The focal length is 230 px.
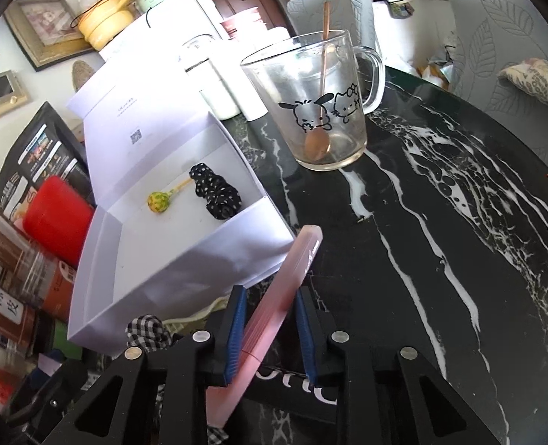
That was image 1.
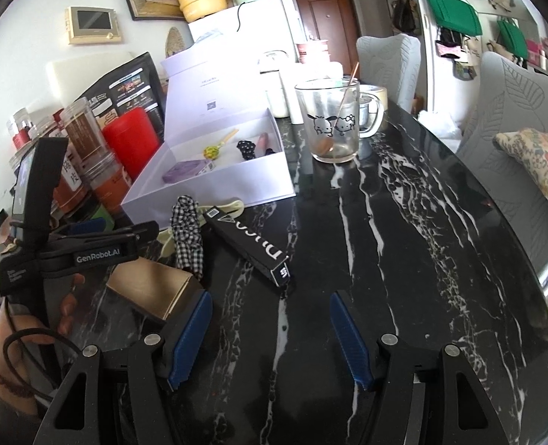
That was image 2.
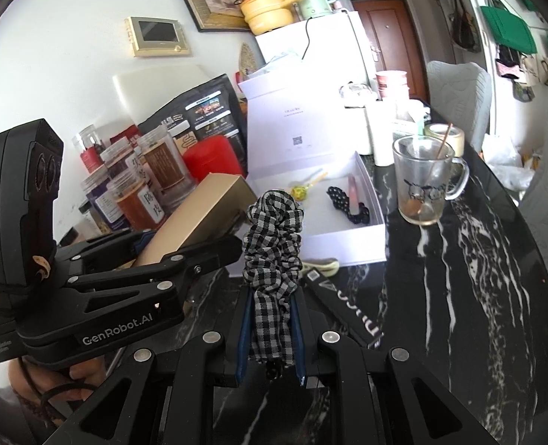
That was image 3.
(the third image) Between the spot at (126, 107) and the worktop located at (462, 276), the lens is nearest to the worktop located at (462, 276).
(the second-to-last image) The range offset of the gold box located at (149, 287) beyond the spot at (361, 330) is 9 centimeters.
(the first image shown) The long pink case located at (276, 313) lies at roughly 11 centimeters from the camera.
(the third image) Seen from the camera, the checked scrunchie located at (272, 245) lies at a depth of 12 centimeters.
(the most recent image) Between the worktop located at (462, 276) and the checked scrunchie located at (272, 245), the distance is 25 centimeters.
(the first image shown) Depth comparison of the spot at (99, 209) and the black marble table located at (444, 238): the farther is the spot at (99, 209).
